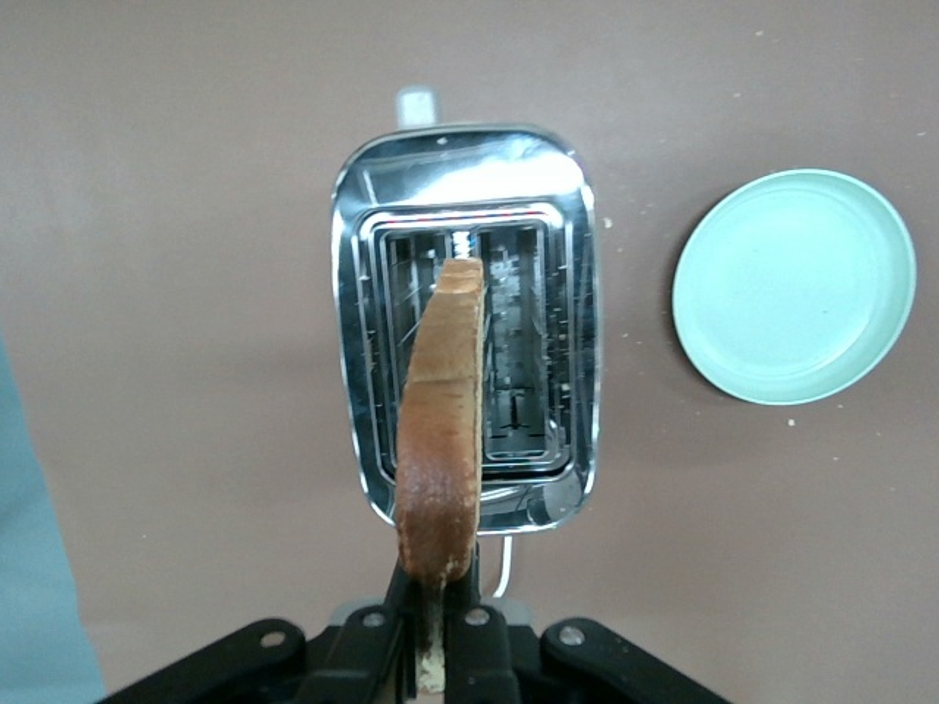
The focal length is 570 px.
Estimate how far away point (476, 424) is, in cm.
13.9
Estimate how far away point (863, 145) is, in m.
0.47
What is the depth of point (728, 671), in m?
0.59
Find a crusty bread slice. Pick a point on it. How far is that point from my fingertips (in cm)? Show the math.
Where the fingertips would meet: at (438, 573), depth ≈ 16.4 cm
Crusty bread slice: at (448, 426), depth ≈ 13.3 cm
Ahead = object depth - fingertip depth = 13.3 - 16.4 = -3.1 cm
Right of the fingertips ≈ 0.4 cm
Down from the fingertips ≈ -4.6 cm
Straight-line distance = √(ahead² + right² + down²) = √((-3.1)² + 0.4² + (-4.6)²) = 5.6 cm
